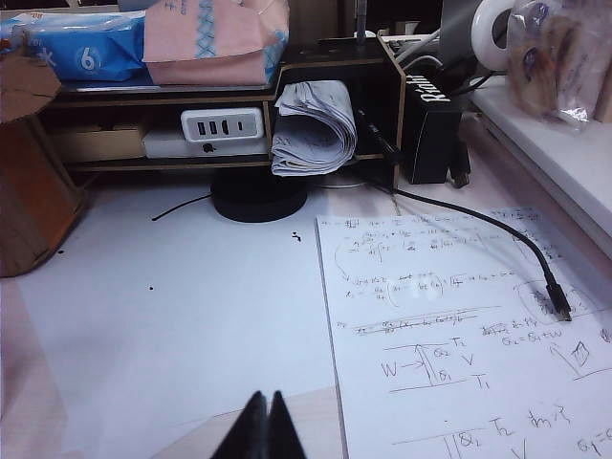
the surface at column 219, row 151 distance from viewpoint = 43.9 cm
the handwritten sheet at pixel column 459, row 326 vs the shelf at pixel column 226, row 98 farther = the shelf
depth to the surface at column 241, row 150 = 43.8 cm
